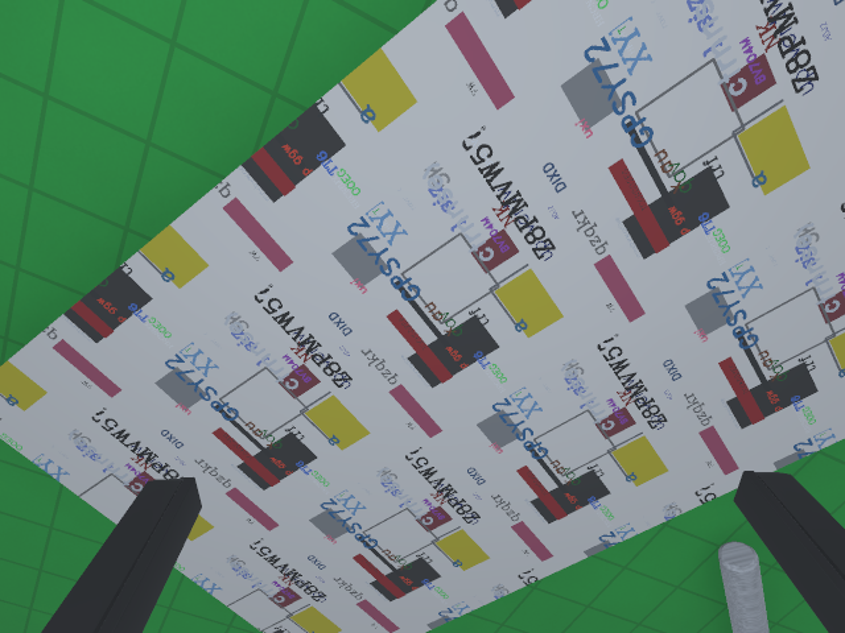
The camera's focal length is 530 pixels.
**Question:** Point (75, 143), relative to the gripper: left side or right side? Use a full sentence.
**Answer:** With respect to the fingers, point (75, 143) is located on the left.

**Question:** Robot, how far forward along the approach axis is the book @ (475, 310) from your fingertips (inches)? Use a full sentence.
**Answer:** The approach depth from the fingertips to the book @ (475, 310) is about 1.4 inches.

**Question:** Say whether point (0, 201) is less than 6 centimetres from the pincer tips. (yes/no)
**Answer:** no

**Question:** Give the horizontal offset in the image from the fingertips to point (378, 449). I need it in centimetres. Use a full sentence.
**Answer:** For the fingers to line up with point (378, 449), the hand should shift 2.1 centimetres to the left.

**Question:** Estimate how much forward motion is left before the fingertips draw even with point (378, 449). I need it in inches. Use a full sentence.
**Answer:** Looking down the gripper's axis, the fingertips are behind point (378, 449) by 1.4 inches.

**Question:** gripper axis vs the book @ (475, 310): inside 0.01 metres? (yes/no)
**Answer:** no

